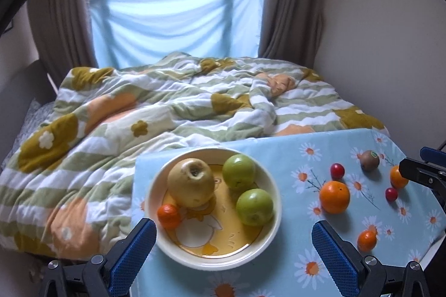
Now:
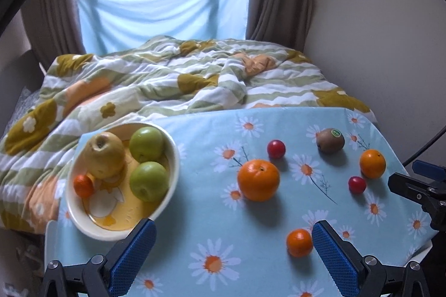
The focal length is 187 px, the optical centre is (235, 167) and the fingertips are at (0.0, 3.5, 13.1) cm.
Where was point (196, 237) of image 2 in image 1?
[295, 249]
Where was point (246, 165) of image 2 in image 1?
[325, 187]
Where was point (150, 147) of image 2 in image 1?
[248, 174]
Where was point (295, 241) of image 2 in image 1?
[366, 240]
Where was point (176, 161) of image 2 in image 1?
[274, 186]
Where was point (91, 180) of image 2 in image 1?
[177, 209]
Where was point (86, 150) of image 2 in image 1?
[175, 178]
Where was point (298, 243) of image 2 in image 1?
[368, 241]
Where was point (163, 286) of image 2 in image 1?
out of view
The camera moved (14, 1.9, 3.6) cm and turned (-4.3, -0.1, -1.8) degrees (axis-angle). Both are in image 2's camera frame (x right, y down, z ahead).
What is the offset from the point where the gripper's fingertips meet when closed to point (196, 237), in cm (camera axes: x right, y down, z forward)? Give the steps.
In image 1: (295, 249)
Lens distortion: too large to triangulate
Estimated depth ≈ 22.6 cm
Right of the camera ≈ -5.1 cm
Down from the camera ≈ 9.1 cm
Offset = (right, down, depth) − fingertips = (-5.1, 9.1, 22.6) − (0.0, 3.5, 13.1) = (-5.1, 5.6, 9.5) cm
Would the fingertips close on that exact spot? no
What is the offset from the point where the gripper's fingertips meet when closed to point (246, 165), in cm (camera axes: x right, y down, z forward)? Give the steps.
In image 1: (325, 187)
Lens distortion: too large to triangulate
Estimated depth ≈ 24.6 cm
Right of the camera = (x − centre x) × depth ÷ focal length = (246 − 235) × 24.6 ÷ 187 = 1.4 cm
Down from the camera = (y − centre y) × depth ÷ focal length = (165 − 167) × 24.6 ÷ 187 = -0.3 cm
Offset = (right, down, depth) − fingertips = (1.4, -0.3, 24.6) − (0.0, 3.5, 13.1) = (1.4, -3.8, 11.5) cm
Would the fingertips close on that exact spot? no
